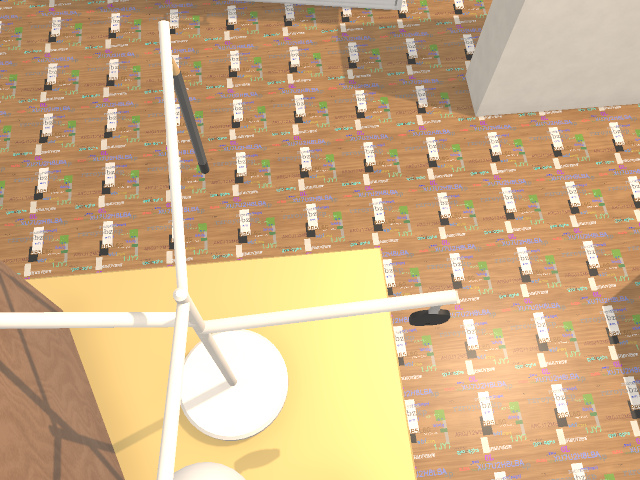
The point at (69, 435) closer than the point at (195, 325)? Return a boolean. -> false
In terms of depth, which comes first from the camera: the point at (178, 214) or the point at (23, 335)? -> point at (178, 214)
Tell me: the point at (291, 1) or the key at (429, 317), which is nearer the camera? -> key at (429, 317)
